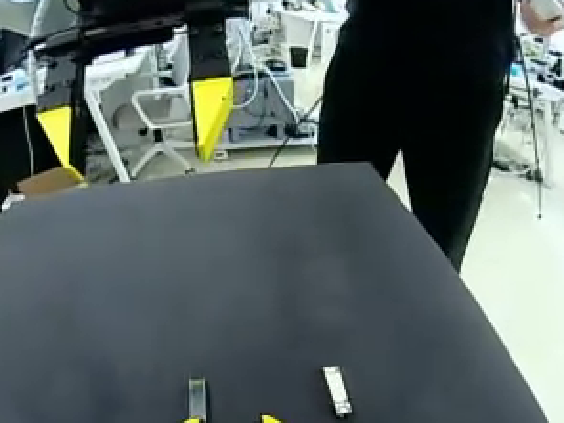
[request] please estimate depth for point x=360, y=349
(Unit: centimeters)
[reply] About 38 cm from the camera.
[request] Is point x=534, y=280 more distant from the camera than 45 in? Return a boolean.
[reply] true
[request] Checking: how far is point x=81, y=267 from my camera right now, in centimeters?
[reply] 48 cm or so.
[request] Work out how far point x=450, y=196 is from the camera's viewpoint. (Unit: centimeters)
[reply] I'd estimate 86 cm.
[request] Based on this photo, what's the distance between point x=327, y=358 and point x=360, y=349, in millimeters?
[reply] About 35 mm, straight-line.
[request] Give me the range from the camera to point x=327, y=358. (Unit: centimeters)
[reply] Looks like 37 cm.
